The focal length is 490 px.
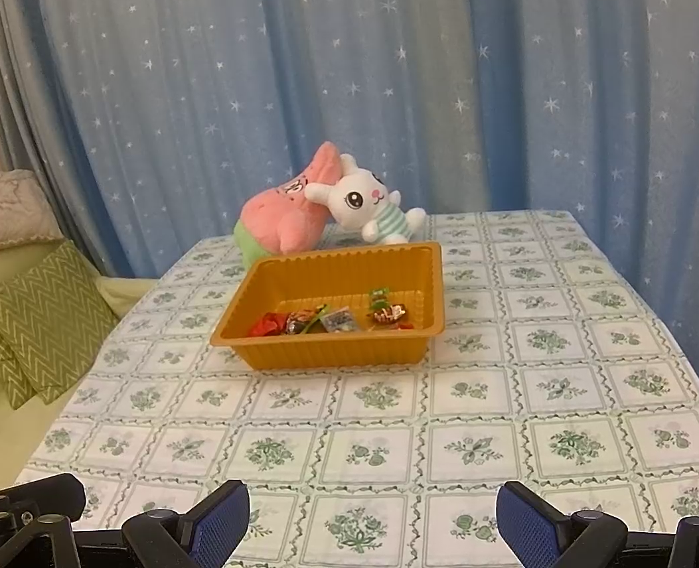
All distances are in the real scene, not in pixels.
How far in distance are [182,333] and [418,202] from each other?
613 mm

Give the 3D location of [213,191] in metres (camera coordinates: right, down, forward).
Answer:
(-0.364, -0.257, 1.294)

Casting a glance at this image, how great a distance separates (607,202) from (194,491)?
37.76 inches

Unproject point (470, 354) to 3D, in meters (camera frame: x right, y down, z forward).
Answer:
(0.143, 0.081, 0.571)

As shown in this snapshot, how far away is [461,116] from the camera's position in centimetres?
90.8

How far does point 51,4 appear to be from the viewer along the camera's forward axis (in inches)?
46.43

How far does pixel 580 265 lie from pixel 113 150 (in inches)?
53.20

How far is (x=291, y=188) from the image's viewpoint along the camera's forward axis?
853 millimetres

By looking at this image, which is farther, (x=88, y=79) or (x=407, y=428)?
(x=88, y=79)

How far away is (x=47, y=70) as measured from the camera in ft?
4.329

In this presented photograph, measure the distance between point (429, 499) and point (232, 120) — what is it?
3.430 feet

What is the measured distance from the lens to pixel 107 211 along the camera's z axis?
60.15 inches

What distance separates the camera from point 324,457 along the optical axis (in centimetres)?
46.2

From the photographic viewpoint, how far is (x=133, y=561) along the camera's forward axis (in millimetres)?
73

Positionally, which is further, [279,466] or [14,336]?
[14,336]

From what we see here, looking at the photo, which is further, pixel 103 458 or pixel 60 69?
pixel 60 69

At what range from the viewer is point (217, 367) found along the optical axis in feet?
2.075

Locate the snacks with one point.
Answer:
(332, 320)
